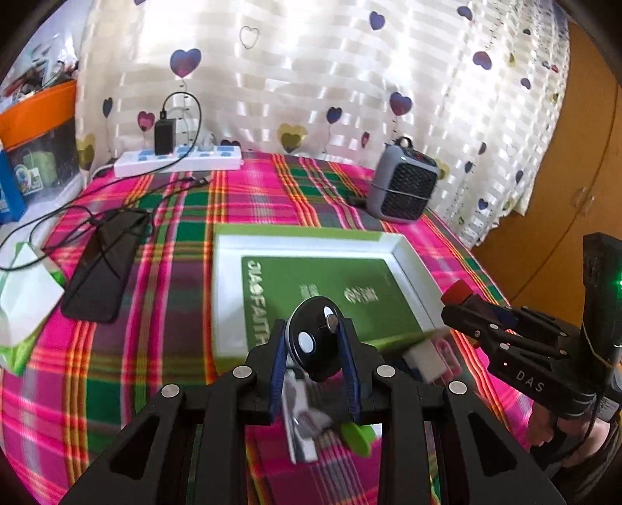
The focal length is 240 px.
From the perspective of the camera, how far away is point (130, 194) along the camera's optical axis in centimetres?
28.9

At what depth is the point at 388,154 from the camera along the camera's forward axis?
32.7 cm

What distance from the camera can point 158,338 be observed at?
16.6cm

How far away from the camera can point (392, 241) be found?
316 mm

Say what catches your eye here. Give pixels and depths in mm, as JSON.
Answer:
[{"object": "green box", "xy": [323, 288], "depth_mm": 253}, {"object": "plaid tablecloth", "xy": [187, 218], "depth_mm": 278}]

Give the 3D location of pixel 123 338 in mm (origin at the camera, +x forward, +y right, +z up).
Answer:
(153, -162, -64)

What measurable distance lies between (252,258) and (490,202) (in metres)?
0.944

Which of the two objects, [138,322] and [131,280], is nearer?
[138,322]

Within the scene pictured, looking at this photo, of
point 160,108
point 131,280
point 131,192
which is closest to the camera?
point 131,280

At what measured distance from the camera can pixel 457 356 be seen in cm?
22.8

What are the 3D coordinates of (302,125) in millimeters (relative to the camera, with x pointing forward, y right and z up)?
(477, -19, 314)

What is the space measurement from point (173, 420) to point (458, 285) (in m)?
0.201

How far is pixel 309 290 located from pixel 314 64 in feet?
1.504

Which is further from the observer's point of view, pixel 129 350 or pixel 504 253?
pixel 504 253

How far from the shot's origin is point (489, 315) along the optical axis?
0.153m

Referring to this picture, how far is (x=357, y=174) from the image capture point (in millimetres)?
546

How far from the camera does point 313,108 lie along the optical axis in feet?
1.477

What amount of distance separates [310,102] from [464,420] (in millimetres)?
559
